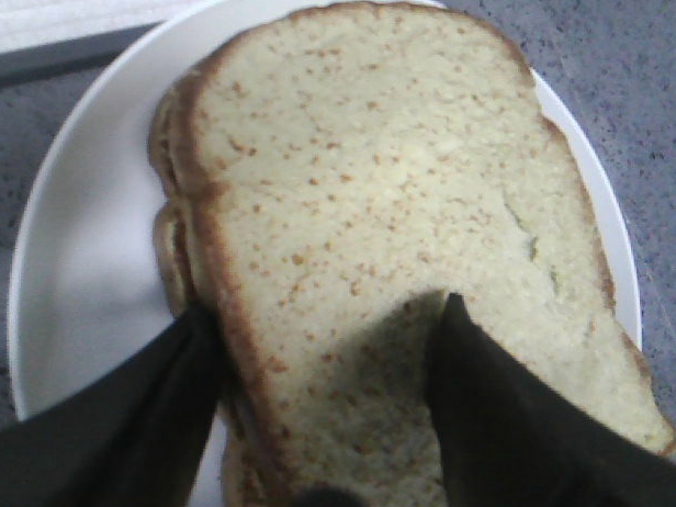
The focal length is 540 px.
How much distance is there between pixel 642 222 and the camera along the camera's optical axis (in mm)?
217

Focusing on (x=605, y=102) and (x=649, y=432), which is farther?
(x=605, y=102)

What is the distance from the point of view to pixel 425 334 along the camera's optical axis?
0.13 m

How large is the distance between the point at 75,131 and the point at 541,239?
11.5 cm

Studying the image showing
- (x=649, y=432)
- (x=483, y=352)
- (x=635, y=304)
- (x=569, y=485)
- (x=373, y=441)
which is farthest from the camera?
(x=635, y=304)

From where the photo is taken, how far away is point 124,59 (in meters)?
0.12

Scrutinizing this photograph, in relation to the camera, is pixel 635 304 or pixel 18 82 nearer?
pixel 18 82

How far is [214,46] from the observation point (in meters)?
0.13

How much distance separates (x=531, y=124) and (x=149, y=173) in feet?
0.33

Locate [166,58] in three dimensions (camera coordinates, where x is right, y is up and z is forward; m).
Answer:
(-0.041, 0.046, 0.127)

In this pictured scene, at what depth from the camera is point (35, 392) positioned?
4.37 inches

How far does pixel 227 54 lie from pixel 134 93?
24mm

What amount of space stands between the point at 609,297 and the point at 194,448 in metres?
0.12

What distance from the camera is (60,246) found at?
11.9 cm

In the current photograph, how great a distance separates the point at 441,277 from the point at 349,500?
5.9 centimetres

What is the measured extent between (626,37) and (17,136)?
0.23 m

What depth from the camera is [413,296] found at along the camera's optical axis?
0.13 metres

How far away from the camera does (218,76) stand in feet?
0.40

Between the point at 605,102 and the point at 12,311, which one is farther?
the point at 605,102

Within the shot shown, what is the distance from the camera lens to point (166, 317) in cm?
13.7

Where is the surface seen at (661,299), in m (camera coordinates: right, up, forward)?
(0.129, -0.018, 0.217)

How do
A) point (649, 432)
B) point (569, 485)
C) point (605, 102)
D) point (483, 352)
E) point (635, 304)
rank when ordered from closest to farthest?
1. point (569, 485)
2. point (483, 352)
3. point (649, 432)
4. point (635, 304)
5. point (605, 102)

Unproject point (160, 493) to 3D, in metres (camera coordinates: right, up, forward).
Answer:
(-0.028, -0.038, 0.088)
